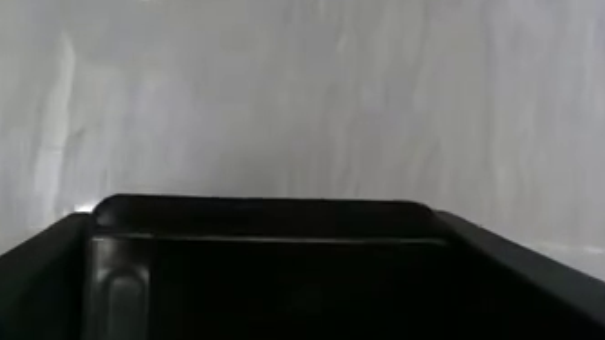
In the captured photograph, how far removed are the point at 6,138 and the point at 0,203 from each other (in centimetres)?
1.9

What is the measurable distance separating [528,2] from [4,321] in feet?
0.61

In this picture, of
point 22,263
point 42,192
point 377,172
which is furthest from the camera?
point 377,172

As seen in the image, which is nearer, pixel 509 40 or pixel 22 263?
pixel 22 263

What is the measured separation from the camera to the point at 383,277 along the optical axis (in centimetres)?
9.4

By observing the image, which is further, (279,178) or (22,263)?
(279,178)

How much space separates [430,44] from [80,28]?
109 mm

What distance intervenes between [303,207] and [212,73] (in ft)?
0.30

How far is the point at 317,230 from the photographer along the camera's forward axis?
0.09 meters

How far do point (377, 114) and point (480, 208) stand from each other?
42 millimetres

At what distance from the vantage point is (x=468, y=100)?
192 mm

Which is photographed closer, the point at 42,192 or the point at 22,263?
the point at 22,263

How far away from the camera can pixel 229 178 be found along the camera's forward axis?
174 millimetres

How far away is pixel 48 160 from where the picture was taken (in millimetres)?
164

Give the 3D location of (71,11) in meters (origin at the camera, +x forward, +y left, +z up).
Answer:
(0.170, 0.070, 0.048)

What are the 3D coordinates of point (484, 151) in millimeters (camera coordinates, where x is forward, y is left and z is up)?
(192, -55, 6)

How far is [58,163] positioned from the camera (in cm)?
16.5

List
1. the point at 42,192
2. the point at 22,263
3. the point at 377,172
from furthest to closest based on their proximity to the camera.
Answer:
the point at 377,172
the point at 42,192
the point at 22,263

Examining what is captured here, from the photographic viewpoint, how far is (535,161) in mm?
195

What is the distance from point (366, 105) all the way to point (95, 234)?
0.378 ft

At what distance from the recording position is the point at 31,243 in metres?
0.09

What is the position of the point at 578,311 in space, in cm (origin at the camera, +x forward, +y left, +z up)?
(7.5, -3.2, -1.7)

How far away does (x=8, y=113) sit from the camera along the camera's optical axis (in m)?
0.16
